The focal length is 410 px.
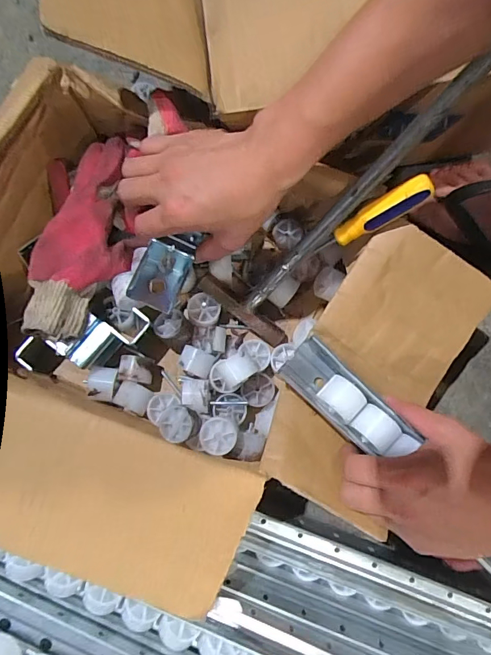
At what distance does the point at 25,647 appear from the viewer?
1.038ft

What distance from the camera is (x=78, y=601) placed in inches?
13.85

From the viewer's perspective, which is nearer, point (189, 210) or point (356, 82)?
point (356, 82)

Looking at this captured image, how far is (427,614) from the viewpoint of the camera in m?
0.370

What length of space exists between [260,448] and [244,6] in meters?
0.406

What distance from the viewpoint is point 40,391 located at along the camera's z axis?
31.6 cm

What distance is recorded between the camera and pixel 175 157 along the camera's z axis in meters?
0.314

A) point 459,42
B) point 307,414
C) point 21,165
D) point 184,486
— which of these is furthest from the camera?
point 21,165

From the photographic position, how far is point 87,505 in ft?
1.021

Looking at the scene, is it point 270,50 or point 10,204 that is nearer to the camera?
point 270,50

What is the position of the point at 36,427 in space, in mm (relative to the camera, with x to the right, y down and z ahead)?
(-159, 76, 308)

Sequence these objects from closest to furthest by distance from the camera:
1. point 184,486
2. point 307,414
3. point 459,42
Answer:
point 459,42 < point 184,486 < point 307,414

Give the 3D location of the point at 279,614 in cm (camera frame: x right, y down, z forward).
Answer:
(3.0, 25.3, 35.8)

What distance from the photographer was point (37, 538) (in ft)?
1.050

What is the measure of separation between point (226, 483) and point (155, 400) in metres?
0.144

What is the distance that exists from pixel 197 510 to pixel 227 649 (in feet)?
0.429

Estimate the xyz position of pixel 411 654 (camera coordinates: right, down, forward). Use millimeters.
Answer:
(147, 290, 360)

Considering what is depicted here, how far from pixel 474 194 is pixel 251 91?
264mm

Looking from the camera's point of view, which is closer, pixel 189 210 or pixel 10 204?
pixel 189 210

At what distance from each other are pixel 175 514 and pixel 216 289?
215 mm

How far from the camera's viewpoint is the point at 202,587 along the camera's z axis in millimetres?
320

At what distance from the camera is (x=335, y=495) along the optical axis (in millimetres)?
330

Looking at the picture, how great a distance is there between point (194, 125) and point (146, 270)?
5.66 inches
